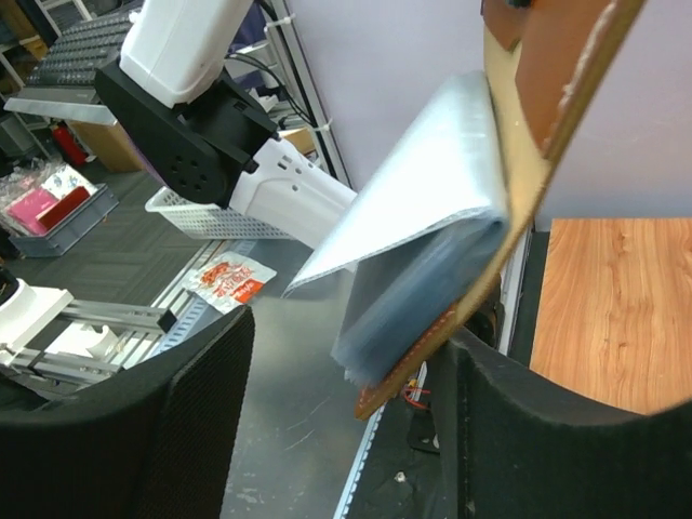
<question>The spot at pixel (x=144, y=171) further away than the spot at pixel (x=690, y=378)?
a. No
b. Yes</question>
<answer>b</answer>
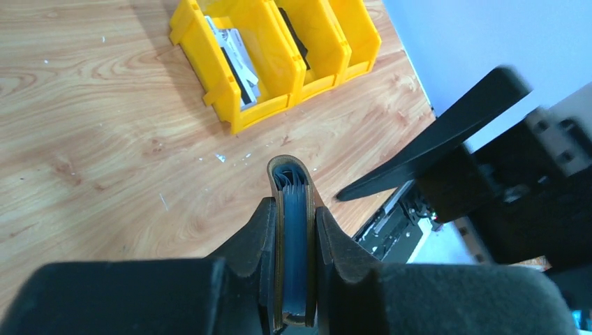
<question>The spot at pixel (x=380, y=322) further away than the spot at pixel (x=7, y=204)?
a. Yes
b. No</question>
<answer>b</answer>
